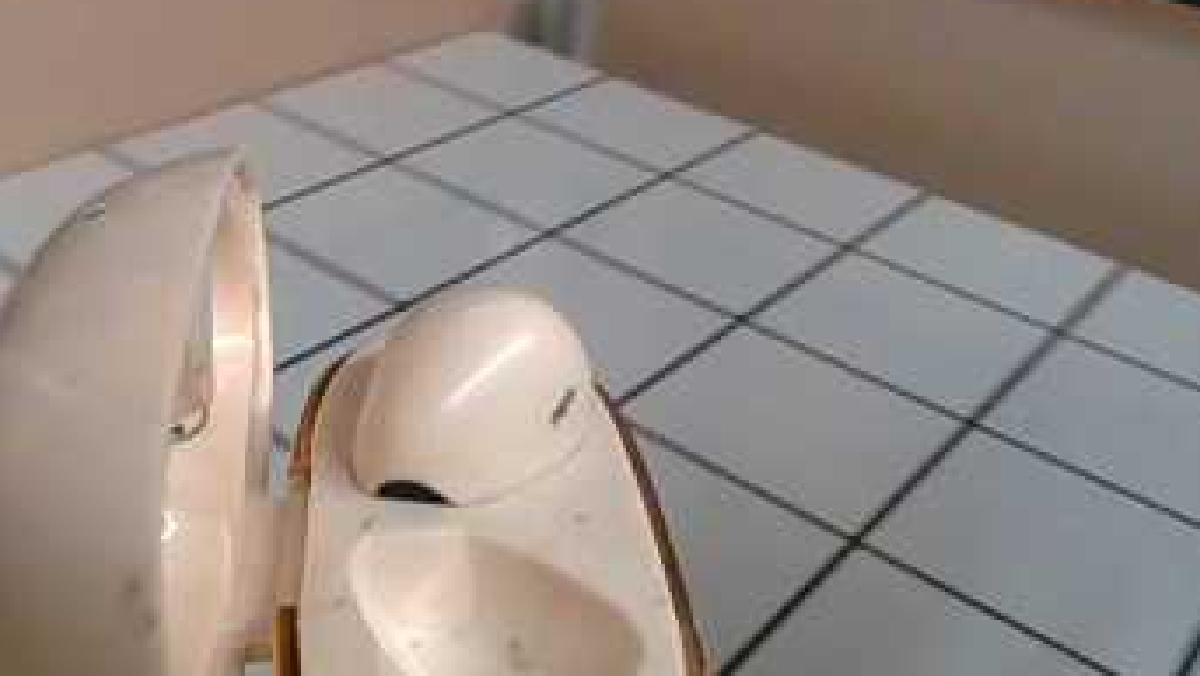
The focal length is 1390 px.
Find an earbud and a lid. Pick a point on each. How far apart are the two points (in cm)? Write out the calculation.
Earbud: at (484, 390), depth: about 8.6 cm
Lid: at (96, 548), depth: about 6.1 cm
Gap in the image plane: about 1.9 cm
Depth gap = 8.6 - 6.1 = 2.5 cm
Straight-line distance = sqrt(gap in the image plane^2 + depth gap^2) = sqrt(1.9^2 + 2.5^2) = 3.1 cm
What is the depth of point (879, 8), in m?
0.762
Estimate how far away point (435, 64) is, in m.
0.807
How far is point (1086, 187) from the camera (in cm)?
71.5
